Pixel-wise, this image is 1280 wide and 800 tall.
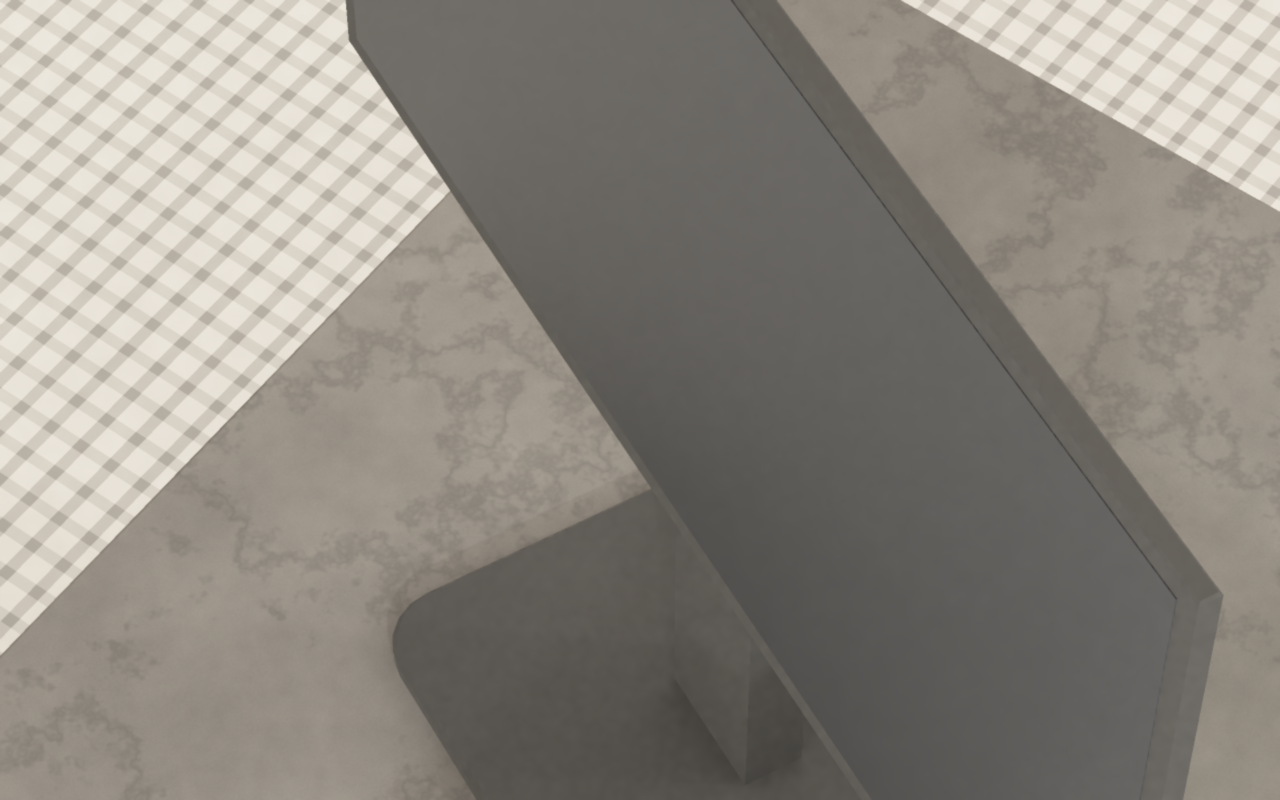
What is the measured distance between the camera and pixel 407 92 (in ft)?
5.572

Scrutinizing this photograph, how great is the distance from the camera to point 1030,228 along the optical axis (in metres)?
1.877

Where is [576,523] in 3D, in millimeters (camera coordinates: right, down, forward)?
(-25, 49, 1782)

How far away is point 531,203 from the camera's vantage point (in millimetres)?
1611

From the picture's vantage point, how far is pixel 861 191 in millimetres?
1303

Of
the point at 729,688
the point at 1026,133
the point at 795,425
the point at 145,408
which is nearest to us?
the point at 795,425

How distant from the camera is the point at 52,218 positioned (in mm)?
2669

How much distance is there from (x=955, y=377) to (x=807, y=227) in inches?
3.40

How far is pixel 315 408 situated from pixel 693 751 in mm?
226

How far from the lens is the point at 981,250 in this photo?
6.135ft

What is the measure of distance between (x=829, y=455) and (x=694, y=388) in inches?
4.33

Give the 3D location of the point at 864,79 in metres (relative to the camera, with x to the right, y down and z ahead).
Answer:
(0.096, -0.137, 1.922)

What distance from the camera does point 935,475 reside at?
4.416 feet

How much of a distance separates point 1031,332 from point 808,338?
1.509 feet

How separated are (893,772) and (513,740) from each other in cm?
25.7

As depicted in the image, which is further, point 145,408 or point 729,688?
point 145,408

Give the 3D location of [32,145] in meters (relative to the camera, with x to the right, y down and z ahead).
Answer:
(-0.366, -0.153, 2.700)

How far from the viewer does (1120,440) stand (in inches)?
71.46

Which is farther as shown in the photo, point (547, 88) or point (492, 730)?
point (492, 730)

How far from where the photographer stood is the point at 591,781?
1.713 meters

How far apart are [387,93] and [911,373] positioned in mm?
450

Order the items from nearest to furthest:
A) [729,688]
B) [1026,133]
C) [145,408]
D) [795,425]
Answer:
[795,425] → [729,688] → [1026,133] → [145,408]
